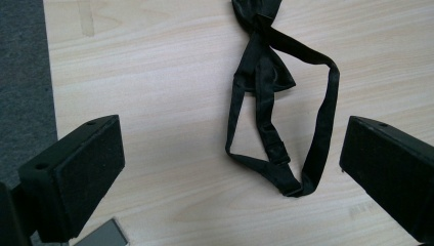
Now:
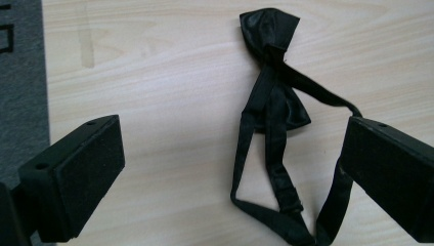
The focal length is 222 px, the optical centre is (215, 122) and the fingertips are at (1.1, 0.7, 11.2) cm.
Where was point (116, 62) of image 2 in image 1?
[115, 31]
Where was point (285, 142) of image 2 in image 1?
[272, 103]
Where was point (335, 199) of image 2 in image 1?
[316, 149]
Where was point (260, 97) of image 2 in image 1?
[250, 63]
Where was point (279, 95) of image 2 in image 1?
[267, 62]
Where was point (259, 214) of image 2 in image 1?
[252, 165]
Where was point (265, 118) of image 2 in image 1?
[254, 81]
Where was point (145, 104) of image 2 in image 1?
[144, 69]
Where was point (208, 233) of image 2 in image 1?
[206, 184]
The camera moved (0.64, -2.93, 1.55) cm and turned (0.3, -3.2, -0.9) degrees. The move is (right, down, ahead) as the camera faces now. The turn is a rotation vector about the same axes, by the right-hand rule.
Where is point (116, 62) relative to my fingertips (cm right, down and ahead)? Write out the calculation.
Same point in image 1: (115, 31)
Lens distortion: small
Corrected for the turn = (115, 31) rotated by (-0.3, 3.2, 0.9) degrees = (131, 33)
Shift in y = 33 - 62 = -29 px
Pixels from centre = 33 - 122 = -89 px
Depth = (focal length * move down - pixels from centre * move ahead) / shift = (222 * (-2.93) - (-89) * 1.55) / (-29) = (-650.46 - (-137.95)) / (-29) = -512.51 / (-29) = 17.7 cm
Right of the camera ≈ -8.0 cm
Down from the camera ≈ -4.9 cm
Offset = (right, down, depth) - fingertips = (-8.0, -4.9, 17.7) - (1.1, 0.7, 11.2) = (-9.1, -5.6, 6.5) cm
Between the fingers? no
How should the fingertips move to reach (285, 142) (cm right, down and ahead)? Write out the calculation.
Same point in image 1: (272, 103)
Lens distortion: small
Corrected for the turn = (272, 103) rotated by (-0.3, 3.2, 0.9) degrees = (286, 105)
Shift in y = 105 - 142 = -37 px
Pixels from centre = 105 - 122 = -17 px
Depth = (focal length * move down - pixels from centre * move ahead) / shift = (222 * (-2.93) - (-17) * 1.55) / (-37) = (-650.46 - (-26.35)) / (-37) = -624.11 / (-37) = 16.9 cm
Right of the camera = (x - centre x) * depth / focal length = (285 - 215) * 16.9 / 222 = 5.3 cm
Down from the camera = (y - centre y) * depth / focal length = (142 - 122) * 16.9 / 222 = 1.5 cm
Offset = (right, down, depth) - fingertips = (5.3, 1.5, 16.9) - (1.1, 0.7, 11.2) = (4.2, 0.8, 5.7) cm
Between the fingers? no
